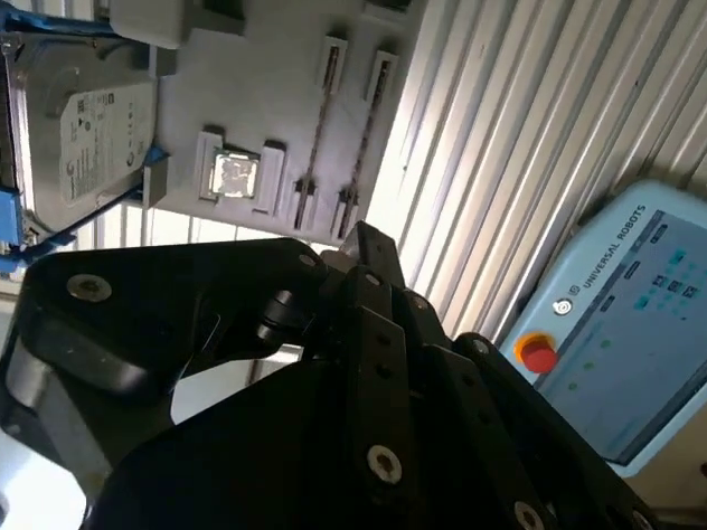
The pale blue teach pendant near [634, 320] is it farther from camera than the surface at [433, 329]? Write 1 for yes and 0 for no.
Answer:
1
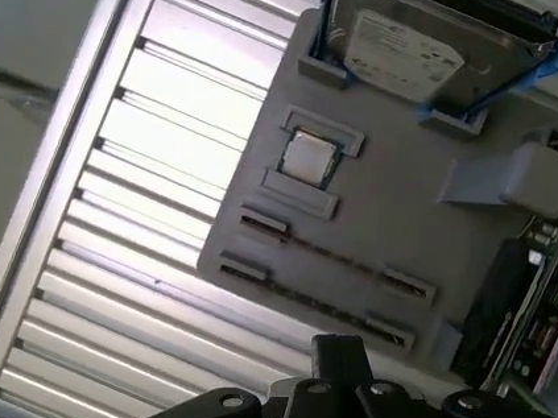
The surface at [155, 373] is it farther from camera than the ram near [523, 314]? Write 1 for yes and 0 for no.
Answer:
1
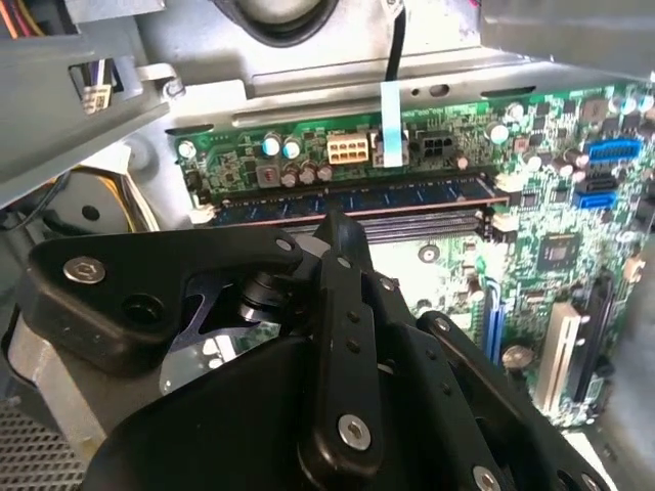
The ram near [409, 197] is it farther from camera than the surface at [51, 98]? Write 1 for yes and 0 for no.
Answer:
1
